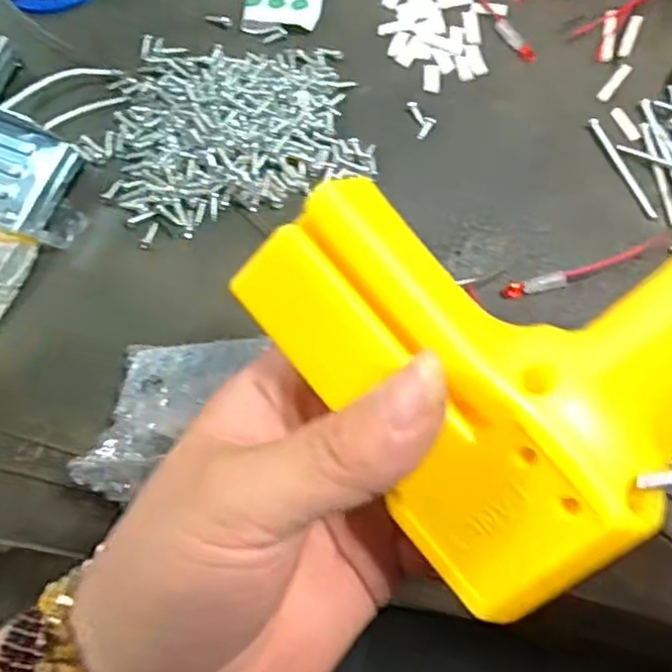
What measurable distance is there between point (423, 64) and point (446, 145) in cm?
5.5

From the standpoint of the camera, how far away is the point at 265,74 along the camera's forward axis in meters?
0.332

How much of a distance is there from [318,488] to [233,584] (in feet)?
0.089

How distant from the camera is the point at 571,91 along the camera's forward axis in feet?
1.053

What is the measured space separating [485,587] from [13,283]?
9.22 inches

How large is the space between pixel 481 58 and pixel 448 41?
0.068 ft

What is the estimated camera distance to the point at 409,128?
0.319m

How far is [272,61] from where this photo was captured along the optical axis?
1.108 feet

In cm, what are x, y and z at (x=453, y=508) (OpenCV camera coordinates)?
(2.9, 4.1, 16.1)

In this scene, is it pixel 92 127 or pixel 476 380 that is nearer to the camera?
pixel 476 380

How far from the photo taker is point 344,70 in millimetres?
335

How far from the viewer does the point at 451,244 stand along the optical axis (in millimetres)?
297

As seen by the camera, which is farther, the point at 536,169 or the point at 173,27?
the point at 173,27

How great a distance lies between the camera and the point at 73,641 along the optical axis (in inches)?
6.70

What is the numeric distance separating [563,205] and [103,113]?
235 millimetres

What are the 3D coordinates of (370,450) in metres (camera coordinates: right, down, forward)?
(0.008, 0.024, 0.145)

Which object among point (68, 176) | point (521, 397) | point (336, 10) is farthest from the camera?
point (336, 10)

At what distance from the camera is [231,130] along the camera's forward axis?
1.048ft

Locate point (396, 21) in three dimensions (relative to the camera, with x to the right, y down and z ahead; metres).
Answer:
(0.033, -0.176, 0.344)

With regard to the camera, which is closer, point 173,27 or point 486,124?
point 486,124

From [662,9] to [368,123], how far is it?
0.184m

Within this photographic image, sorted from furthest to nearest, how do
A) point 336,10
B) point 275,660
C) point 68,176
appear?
1. point 336,10
2. point 68,176
3. point 275,660

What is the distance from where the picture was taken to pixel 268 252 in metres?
0.166
